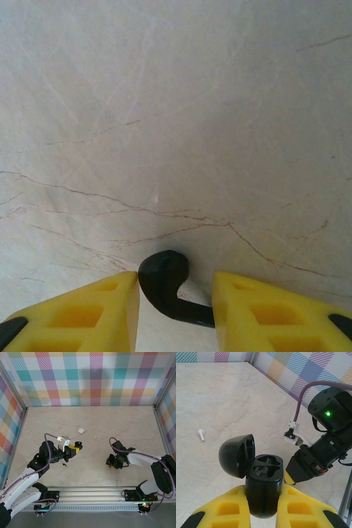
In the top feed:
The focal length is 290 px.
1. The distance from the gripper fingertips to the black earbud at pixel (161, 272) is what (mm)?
8 mm
